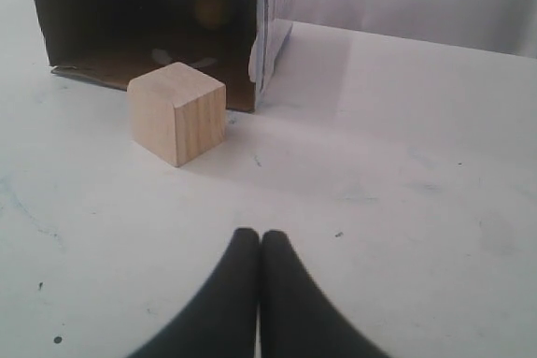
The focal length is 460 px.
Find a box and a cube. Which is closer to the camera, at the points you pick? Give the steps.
Box: pixel (276, 18), depth ≈ 50.6 cm
Cube: pixel (175, 110), depth ≈ 36.5 cm
Comparison: 36.5 < 50.6
Answer: cube
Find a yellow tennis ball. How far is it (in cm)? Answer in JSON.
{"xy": [210, 8], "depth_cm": 62.6}
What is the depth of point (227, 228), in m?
0.344
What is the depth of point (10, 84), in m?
0.487
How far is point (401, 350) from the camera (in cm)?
27.6
